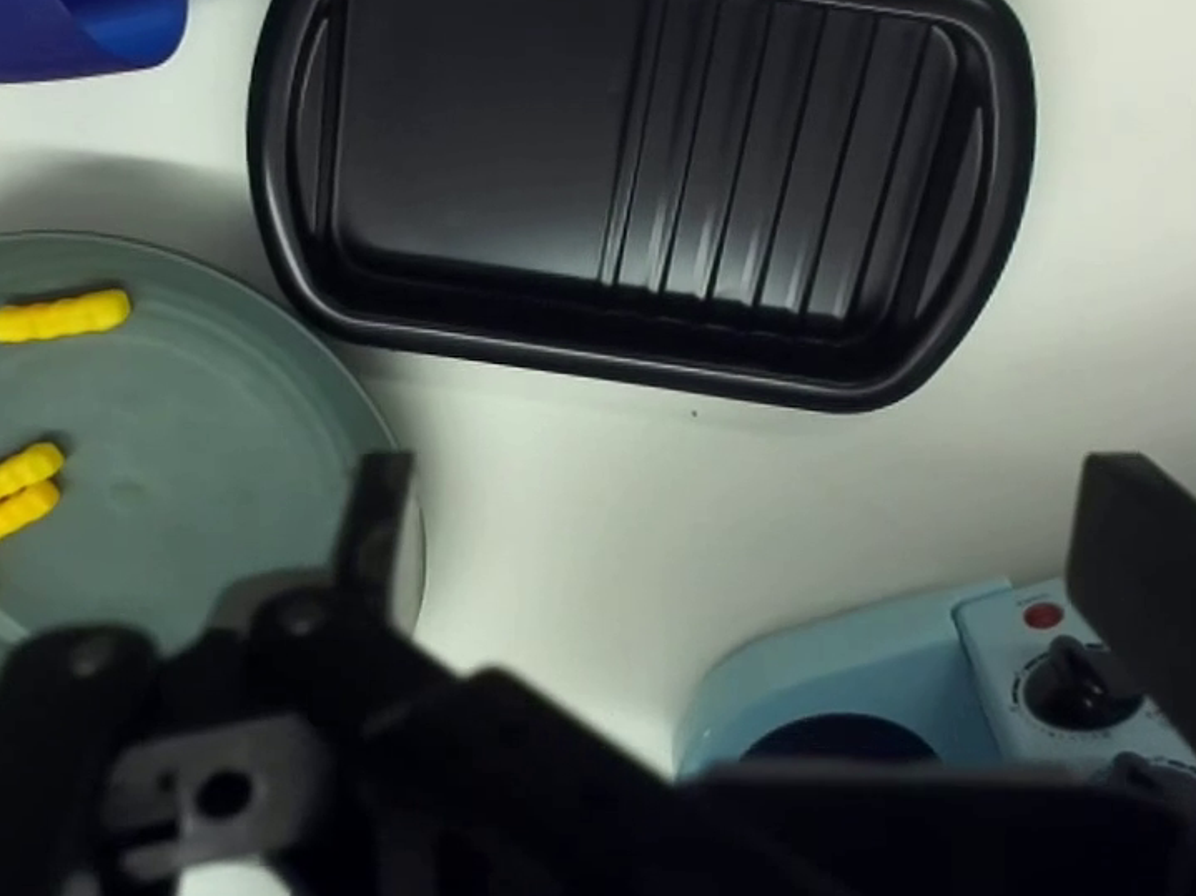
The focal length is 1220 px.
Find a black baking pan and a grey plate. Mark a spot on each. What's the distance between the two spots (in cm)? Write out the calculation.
Black baking pan: at (642, 153), depth: about 42.4 cm
Grey plate: at (207, 414), depth: about 48.1 cm
Offset across the image: about 19.0 cm
Depth offset = 48.1 - 42.4 = 5.7 cm
Total distance = sqrt(offset across the image^2 + depth offset^2) = sqrt(19.0^2 + 5.7^2) = 19.8 cm
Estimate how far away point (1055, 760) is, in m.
0.384
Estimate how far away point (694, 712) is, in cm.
50.4
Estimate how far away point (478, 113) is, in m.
0.424
